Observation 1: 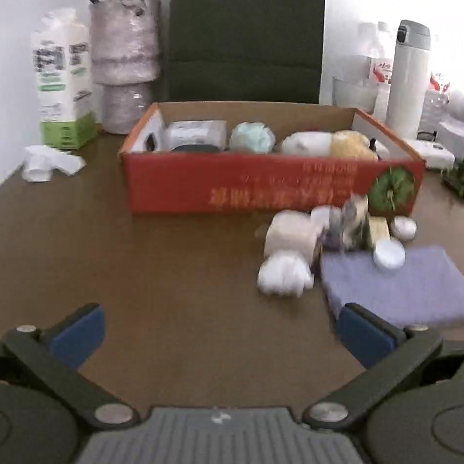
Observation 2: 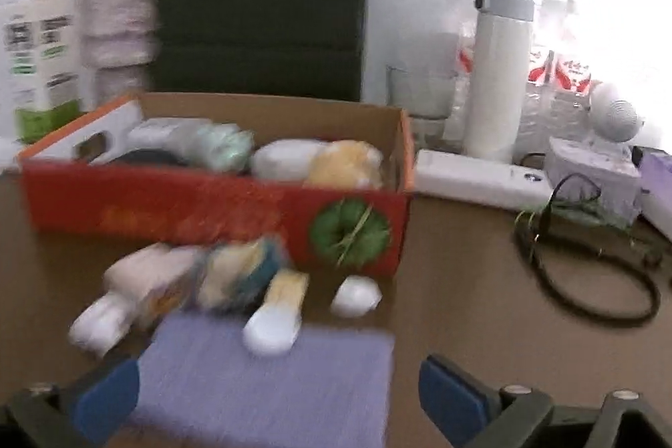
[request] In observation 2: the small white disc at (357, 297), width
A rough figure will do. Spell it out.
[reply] three centimetres
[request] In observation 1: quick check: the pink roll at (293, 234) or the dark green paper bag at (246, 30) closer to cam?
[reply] the pink roll
